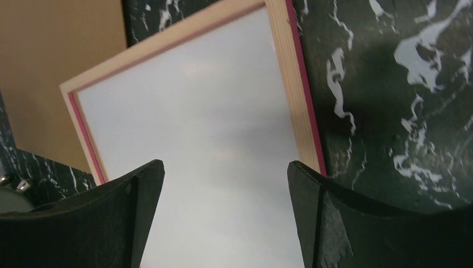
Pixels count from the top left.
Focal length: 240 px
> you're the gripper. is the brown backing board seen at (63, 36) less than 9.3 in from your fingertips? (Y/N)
N
